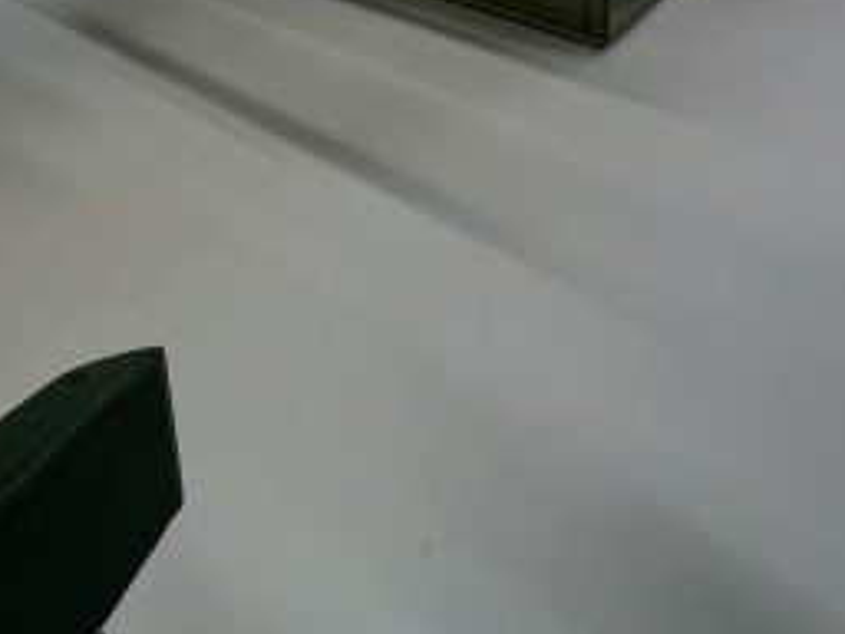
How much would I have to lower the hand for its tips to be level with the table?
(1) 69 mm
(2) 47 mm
(2)
